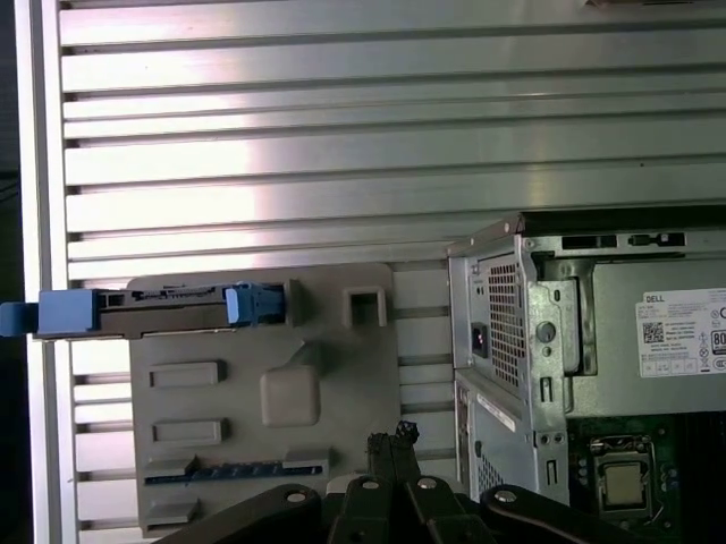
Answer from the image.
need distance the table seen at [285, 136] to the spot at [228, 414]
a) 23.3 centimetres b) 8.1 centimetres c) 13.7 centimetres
a
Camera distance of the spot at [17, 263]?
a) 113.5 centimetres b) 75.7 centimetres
a
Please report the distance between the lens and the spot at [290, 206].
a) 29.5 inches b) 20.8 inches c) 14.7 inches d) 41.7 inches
c
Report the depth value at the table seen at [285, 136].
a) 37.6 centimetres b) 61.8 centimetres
a
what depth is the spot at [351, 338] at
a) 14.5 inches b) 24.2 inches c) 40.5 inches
a
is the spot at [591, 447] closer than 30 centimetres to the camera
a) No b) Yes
a
